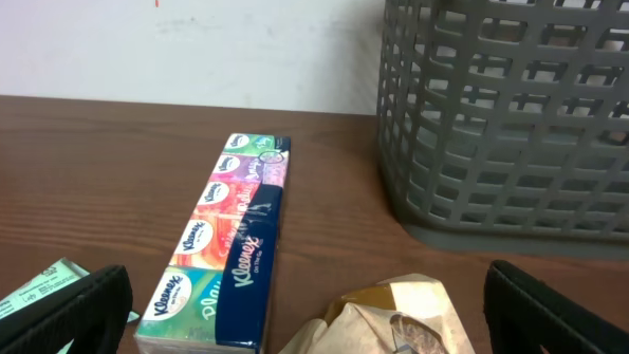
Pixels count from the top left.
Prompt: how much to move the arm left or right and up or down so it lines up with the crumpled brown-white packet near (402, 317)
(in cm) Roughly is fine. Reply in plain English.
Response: 7 cm right and 11 cm down.

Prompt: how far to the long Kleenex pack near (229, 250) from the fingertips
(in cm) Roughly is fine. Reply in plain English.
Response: About 17 cm straight-line.

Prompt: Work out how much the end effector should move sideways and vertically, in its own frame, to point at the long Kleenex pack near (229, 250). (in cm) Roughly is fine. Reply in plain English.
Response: Move 5 cm left and 10 cm down.

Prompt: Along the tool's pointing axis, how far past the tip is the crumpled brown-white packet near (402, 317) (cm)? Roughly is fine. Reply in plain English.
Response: That'd be 8 cm.

